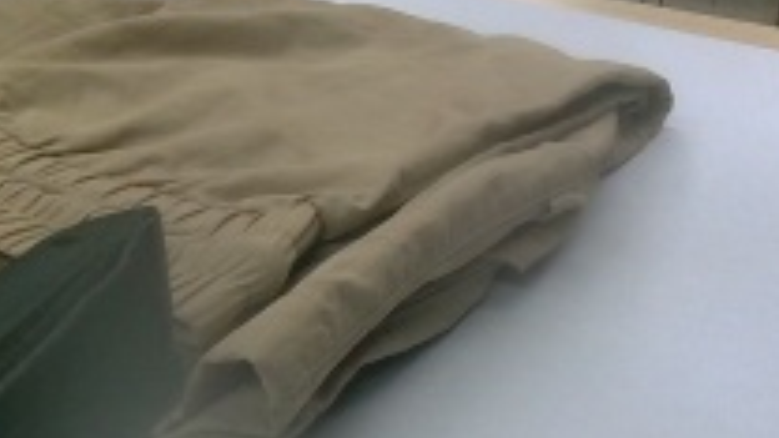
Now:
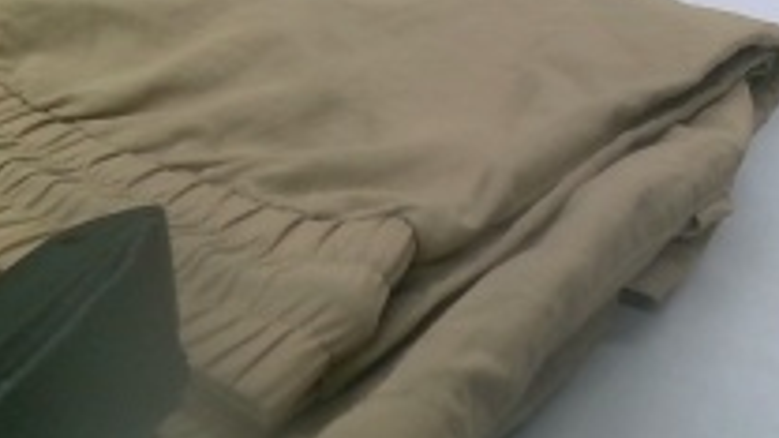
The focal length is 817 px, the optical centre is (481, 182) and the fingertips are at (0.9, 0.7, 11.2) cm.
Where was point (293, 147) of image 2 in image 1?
[235, 168]
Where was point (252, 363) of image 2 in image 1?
[186, 298]
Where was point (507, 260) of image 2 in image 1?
[386, 226]
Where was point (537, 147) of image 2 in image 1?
[420, 153]
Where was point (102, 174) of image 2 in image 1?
[82, 189]
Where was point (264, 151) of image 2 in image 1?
[212, 172]
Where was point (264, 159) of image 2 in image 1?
[211, 176]
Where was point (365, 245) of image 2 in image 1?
[280, 221]
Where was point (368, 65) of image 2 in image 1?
[306, 114]
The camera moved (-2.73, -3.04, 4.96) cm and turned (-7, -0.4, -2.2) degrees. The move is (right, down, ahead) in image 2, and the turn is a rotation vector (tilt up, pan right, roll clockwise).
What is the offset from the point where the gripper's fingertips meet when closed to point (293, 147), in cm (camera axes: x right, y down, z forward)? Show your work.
Same point in image 1: (235, 168)
Lens distortion: small
Corrected for the turn = (235, 168) rotated by (7, 0.4, 2.2) degrees = (241, 58)
Disparity in y = 58 - 147 = -89 px
Pixels from centre = 58 - 182 = -124 px
Depth = (focal length * move down - pixels from centre * move ahead) / disparity = (817 * (-3.04) - (-124) * 4.96) / (-89) = (-2483.68 - (-615.04)) / (-89) = -1868.64 / (-89) = 21.0 cm
Right of the camera = (x - centre x) * depth / focal length = (293 - 481) * 21.0 / 817 = -4.8 cm
Down from the camera = (y - centre y) * depth / focal length = (147 - 182) * 21.0 / 817 = -0.9 cm
Offset = (right, down, depth) - fingertips = (-4.8, -0.9, 21.0) - (0.9, 0.7, 11.2) = (-5.7, -1.6, 9.8) cm
Between the fingers? no
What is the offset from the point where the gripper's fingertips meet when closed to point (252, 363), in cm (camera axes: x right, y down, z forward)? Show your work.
Same point in image 1: (186, 298)
Lens distortion: small
Corrected for the turn = (186, 298) rotated by (7, 0.4, 2.2) degrees = (193, 186)
Disparity in y = 186 - 363 = -177 px
Pixels from centre = 186 - 182 = 4 px
Depth = (focal length * move down - pixels from centre * move ahead) / disparity = (817 * (-3.04) - 4 * 4.96) / (-177) = (-2483.68 - 19.84) / (-177) = -2503.52 / (-177) = 14.1 cm
Right of the camera = (x - centre x) * depth / focal length = (252 - 481) * 14.1 / 817 = -4.0 cm
Down from the camera = (y - centre y) * depth / focal length = (363 - 182) * 14.1 / 817 = 3.1 cm
Offset = (right, down, depth) - fingertips = (-4.0, 3.1, 14.1) - (0.9, 0.7, 11.2) = (-4.9, 2.4, 2.9) cm
Between the fingers? no
